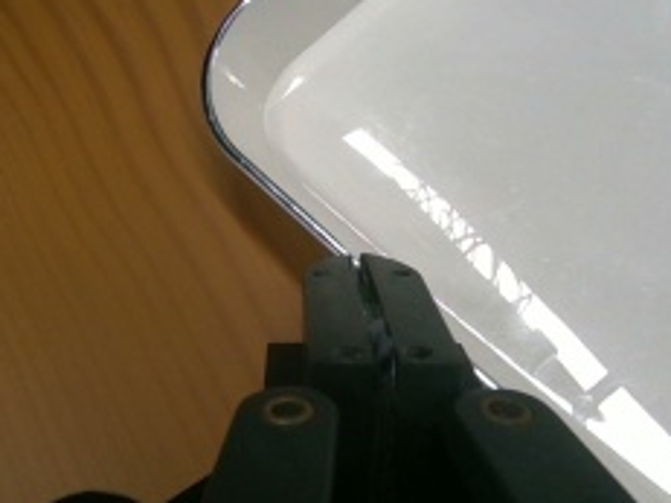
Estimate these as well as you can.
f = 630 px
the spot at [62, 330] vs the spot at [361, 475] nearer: The spot at [361, 475].
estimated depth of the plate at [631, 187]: 0.13m.
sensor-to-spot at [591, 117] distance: 0.13m.
